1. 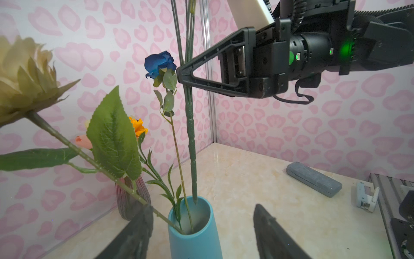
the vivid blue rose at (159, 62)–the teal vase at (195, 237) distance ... 300 millimetres
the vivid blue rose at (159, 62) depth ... 305 millimetres
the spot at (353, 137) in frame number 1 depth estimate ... 568 millimetres
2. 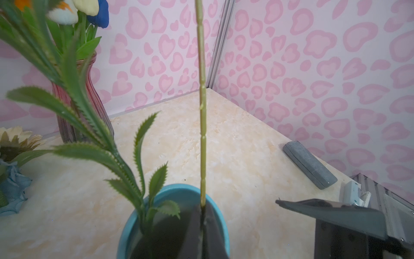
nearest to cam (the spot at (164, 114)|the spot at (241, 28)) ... the spot at (164, 114)
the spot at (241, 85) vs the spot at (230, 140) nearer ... the spot at (230, 140)
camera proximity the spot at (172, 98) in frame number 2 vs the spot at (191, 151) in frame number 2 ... the spot at (191, 151) in frame number 2
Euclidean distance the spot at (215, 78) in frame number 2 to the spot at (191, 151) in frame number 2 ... 511 millimetres
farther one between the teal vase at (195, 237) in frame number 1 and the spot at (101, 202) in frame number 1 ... the spot at (101, 202) in frame number 1
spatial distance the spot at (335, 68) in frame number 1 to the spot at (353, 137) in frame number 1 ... 563 millimetres
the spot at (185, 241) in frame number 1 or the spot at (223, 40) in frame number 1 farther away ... the spot at (185, 241) in frame number 1
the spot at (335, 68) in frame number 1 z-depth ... 201 millimetres
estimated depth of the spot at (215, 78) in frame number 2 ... 813 millimetres
